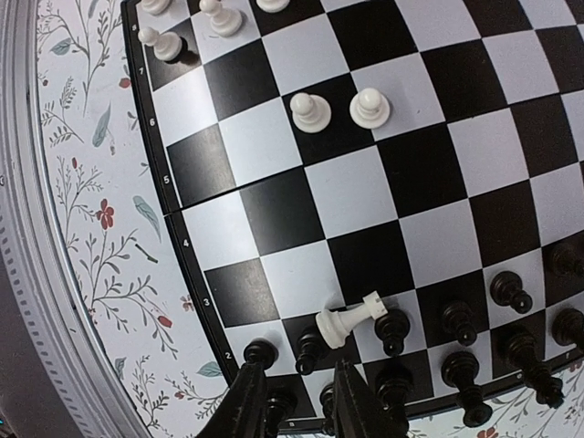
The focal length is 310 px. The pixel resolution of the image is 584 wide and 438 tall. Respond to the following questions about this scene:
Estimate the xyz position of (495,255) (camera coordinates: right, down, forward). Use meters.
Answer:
(0.087, 0.017, 0.114)

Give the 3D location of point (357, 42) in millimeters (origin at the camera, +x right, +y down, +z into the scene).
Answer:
(27, -74, 117)

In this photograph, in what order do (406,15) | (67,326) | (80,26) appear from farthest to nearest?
(67,326) > (80,26) > (406,15)

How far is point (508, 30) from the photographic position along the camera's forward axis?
3.90 inches

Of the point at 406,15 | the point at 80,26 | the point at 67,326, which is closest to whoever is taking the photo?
the point at 406,15

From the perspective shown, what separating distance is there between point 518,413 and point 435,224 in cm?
14.9

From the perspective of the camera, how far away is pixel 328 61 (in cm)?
12.1

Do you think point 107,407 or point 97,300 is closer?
point 97,300

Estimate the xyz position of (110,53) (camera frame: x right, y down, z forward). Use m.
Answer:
(-0.123, -0.110, 0.165)

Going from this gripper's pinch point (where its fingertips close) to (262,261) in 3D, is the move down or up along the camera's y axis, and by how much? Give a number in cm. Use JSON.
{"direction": "up", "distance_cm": 3.2}

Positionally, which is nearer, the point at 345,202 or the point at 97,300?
the point at 345,202

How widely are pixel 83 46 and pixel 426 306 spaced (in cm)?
27.4

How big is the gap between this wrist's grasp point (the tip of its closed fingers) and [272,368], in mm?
59

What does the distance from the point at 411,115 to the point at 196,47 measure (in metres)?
0.106

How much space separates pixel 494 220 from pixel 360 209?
0.059 metres

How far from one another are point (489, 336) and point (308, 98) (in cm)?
13.1

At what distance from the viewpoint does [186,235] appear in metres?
0.147

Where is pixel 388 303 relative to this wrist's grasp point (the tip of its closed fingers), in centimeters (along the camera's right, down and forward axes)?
(4.0, -1.5, 3.5)

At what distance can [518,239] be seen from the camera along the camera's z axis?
0.111 m

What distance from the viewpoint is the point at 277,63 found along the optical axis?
126mm

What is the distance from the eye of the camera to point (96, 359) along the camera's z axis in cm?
20.4

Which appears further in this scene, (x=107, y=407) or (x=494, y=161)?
(x=107, y=407)

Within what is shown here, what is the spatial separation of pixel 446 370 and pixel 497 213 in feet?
0.242

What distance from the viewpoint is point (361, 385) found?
76 mm

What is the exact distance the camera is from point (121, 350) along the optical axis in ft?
0.634

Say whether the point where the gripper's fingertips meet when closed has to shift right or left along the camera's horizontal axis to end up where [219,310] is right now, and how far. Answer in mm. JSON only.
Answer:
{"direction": "left", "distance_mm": 38}

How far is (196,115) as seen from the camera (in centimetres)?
13.8
